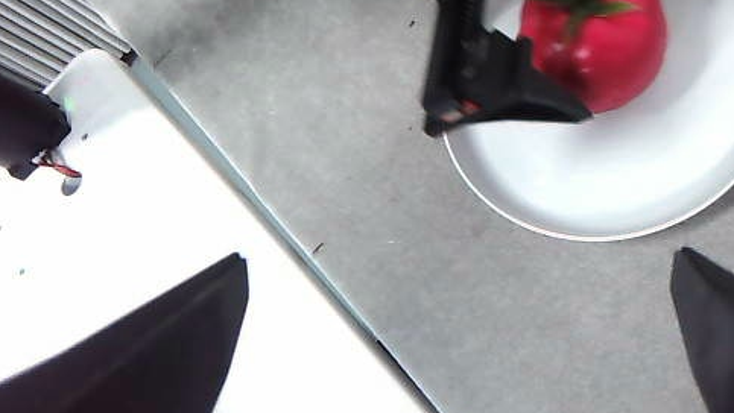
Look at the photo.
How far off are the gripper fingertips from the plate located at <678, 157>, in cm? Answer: approx 26.2 cm
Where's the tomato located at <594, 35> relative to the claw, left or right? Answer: My answer: right.
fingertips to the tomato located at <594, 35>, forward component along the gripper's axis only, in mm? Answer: About 222 mm.
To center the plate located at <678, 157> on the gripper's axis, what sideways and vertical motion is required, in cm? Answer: Go 11.4 cm to the right and 8.2 cm down.
